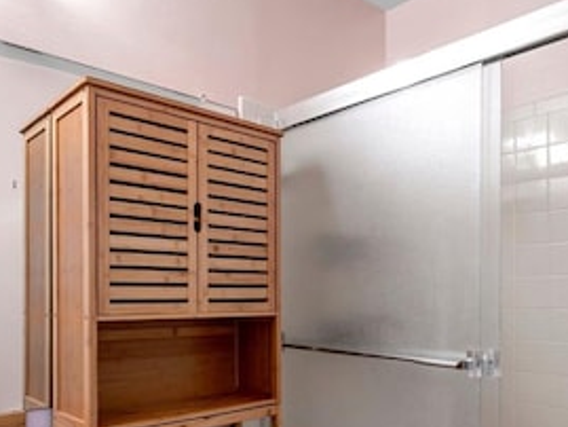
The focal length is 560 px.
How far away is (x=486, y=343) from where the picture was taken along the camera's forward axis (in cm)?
133

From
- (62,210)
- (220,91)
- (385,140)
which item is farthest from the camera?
(220,91)

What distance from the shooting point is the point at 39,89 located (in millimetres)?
1478

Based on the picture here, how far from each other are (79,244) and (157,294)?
8.5 inches

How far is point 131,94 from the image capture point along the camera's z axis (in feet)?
4.42

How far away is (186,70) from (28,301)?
907mm

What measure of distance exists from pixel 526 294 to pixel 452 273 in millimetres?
807

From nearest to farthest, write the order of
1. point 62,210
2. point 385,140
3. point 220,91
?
1. point 62,210
2. point 385,140
3. point 220,91

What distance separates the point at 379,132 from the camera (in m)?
1.67

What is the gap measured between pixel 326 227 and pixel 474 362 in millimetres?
649

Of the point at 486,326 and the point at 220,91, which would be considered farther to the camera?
the point at 220,91

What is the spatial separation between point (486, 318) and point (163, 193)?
33.2 inches

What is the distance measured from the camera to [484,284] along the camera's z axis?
1360 mm

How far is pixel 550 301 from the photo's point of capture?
78.7 inches

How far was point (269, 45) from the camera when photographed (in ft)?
7.04

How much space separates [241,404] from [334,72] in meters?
1.45

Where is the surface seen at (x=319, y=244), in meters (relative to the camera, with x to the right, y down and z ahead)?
(0.11, 0.11, 1.81)

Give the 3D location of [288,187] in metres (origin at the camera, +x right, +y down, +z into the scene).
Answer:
(0.01, -0.08, 1.94)

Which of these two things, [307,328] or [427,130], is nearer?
[427,130]

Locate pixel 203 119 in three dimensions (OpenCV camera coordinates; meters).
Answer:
(-0.21, -0.23, 1.48)

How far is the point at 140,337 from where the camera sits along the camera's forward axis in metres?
1.54

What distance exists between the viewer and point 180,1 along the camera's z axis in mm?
1894

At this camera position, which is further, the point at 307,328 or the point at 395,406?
the point at 307,328
